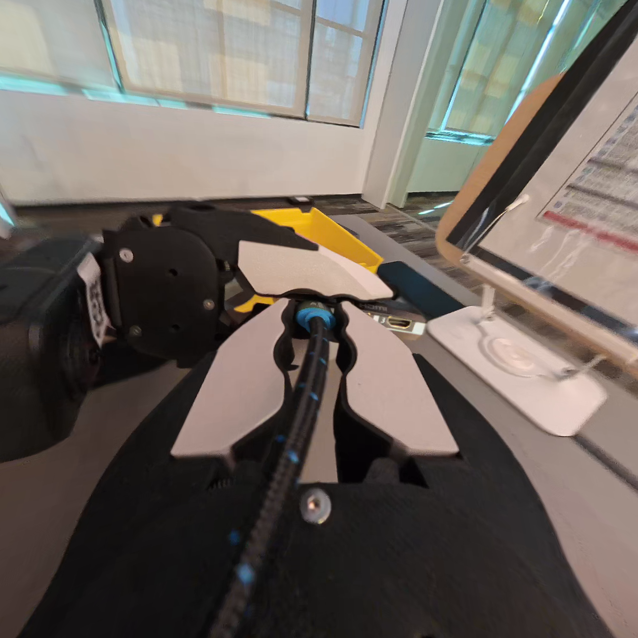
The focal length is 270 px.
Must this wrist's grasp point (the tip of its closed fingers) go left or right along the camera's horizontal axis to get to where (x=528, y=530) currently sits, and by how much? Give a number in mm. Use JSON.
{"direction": "right", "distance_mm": 41}

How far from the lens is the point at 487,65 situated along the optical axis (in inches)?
135.37

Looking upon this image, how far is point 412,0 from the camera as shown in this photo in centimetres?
242.3

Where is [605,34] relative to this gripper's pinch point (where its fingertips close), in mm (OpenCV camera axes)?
(293, -282, 127)

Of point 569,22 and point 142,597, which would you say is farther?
point 569,22

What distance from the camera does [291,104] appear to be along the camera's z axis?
2553 millimetres

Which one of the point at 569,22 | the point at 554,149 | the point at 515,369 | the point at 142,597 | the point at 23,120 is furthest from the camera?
the point at 569,22

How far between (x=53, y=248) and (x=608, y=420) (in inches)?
22.92

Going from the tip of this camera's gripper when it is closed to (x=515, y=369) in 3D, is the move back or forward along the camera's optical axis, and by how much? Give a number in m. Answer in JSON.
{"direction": "forward", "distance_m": 0.254}

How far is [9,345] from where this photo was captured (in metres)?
0.060

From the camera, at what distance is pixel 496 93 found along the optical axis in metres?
3.802

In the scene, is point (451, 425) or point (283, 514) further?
point (451, 425)

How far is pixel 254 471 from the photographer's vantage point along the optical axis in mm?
59

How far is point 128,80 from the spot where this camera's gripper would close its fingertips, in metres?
2.820

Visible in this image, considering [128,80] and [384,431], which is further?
[128,80]

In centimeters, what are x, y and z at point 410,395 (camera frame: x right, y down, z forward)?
(2.6, 2.2, 7.8)

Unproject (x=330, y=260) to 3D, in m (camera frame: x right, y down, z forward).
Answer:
(0.006, -0.031, 0.143)

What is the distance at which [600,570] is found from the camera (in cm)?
23.3

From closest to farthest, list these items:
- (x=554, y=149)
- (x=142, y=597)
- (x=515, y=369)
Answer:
1. (x=142, y=597)
2. (x=554, y=149)
3. (x=515, y=369)

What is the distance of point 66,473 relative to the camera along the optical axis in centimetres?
23.4

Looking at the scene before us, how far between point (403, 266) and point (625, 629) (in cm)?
54.9

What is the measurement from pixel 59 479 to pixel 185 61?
2.851 meters

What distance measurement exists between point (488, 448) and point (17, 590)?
312 millimetres

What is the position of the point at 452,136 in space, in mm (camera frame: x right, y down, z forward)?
(1909, -2614, 3840)

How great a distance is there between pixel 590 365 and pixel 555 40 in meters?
6.007

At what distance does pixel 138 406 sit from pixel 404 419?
0.313 metres

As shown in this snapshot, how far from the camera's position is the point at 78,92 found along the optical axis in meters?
1.834
